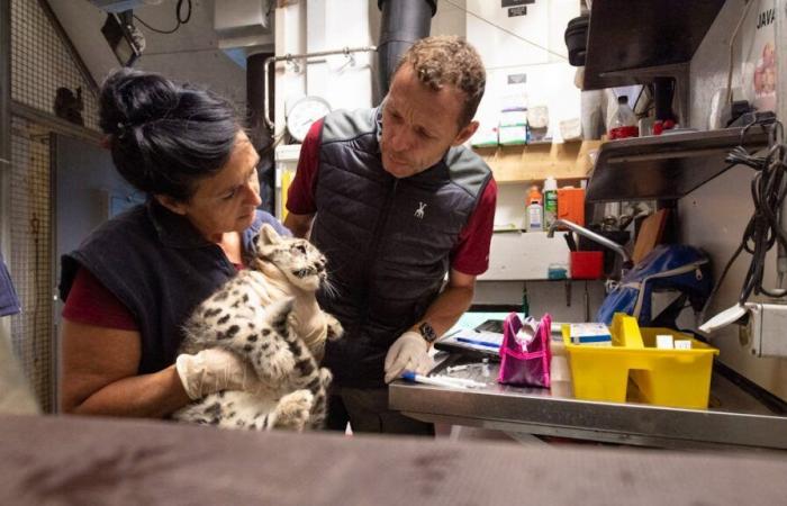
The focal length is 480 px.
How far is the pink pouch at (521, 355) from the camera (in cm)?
106.2
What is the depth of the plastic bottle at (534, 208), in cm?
258.8
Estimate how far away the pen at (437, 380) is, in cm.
106.6
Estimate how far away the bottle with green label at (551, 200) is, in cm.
255.0
